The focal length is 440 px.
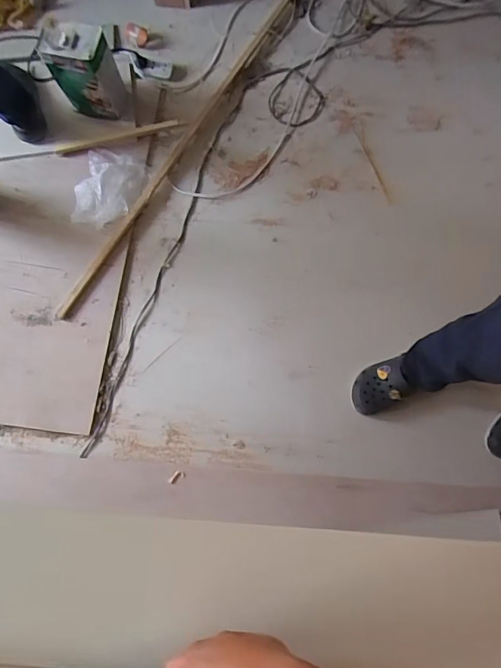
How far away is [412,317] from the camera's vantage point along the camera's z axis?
4.186 ft

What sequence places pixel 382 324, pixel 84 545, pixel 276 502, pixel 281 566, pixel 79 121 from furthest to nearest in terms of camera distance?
pixel 79 121 → pixel 382 324 → pixel 276 502 → pixel 84 545 → pixel 281 566

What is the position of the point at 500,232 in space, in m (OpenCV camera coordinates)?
(0.725, -0.295, 1.287)

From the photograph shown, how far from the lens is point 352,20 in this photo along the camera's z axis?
1404mm

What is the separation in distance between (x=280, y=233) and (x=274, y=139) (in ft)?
0.98

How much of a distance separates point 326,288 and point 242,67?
0.76m

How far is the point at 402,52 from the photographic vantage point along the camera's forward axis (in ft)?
4.61

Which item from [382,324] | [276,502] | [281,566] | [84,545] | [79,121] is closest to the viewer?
[281,566]

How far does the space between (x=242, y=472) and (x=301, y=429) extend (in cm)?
18.6

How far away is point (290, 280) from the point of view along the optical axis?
1268 millimetres

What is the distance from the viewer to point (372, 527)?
1.08 m

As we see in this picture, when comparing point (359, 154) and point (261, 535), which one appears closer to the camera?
point (261, 535)

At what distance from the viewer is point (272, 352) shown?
120.7 cm

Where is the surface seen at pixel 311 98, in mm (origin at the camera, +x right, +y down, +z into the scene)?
(188, -725, 1369)

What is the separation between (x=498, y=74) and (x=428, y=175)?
0.42 m

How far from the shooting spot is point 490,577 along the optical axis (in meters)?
0.36

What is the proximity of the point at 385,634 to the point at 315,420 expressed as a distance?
2.635 feet

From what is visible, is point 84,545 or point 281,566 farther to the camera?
point 84,545

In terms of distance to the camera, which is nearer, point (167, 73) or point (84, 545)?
point (84, 545)

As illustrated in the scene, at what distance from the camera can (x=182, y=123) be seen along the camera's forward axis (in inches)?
52.31

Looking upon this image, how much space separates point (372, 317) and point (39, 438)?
954 millimetres

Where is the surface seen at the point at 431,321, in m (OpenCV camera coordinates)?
(0.510, -0.035, 1.250)

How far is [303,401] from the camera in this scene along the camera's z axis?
1177mm
